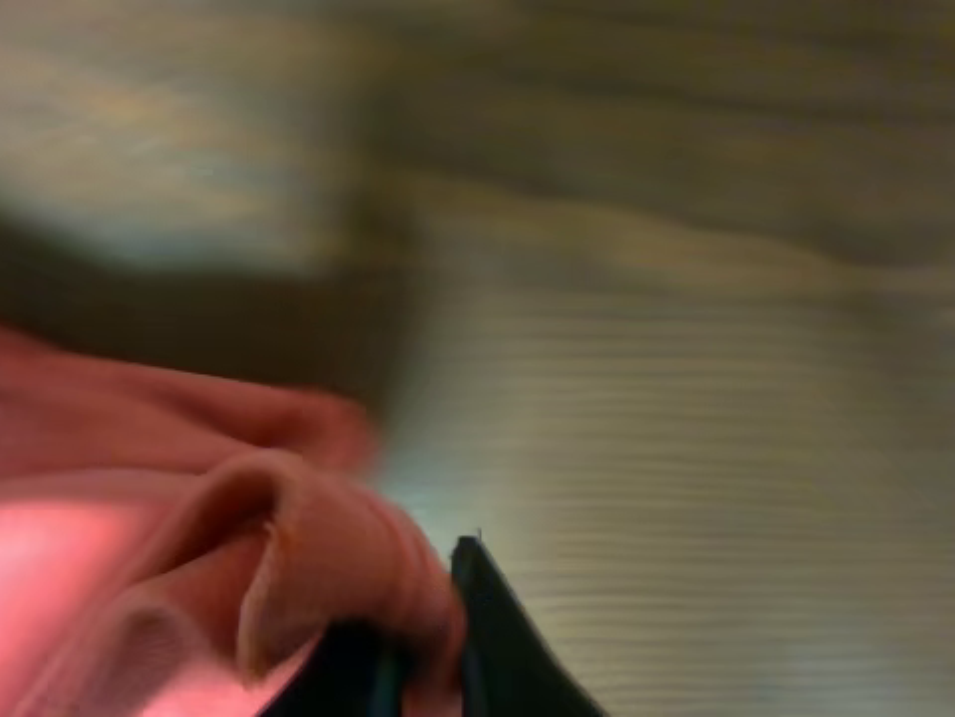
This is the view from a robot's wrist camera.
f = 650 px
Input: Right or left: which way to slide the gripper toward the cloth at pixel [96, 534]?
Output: Left.
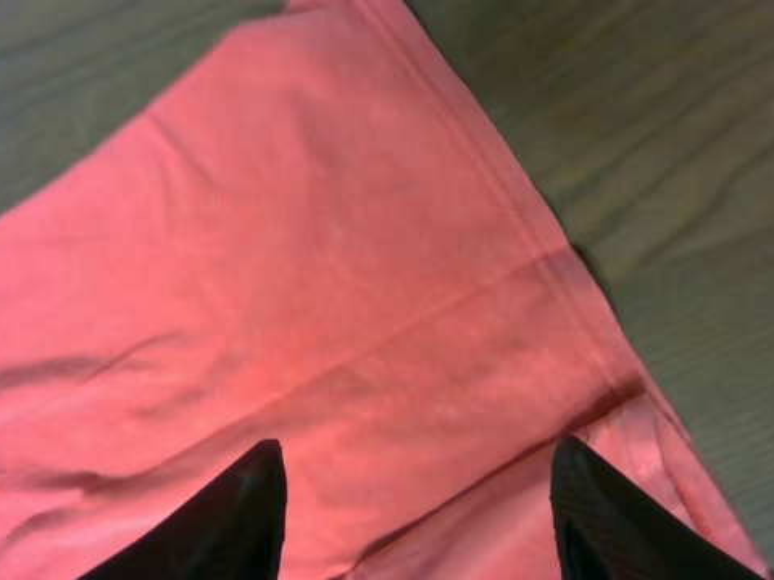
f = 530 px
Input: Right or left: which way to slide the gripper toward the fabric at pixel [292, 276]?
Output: Left.
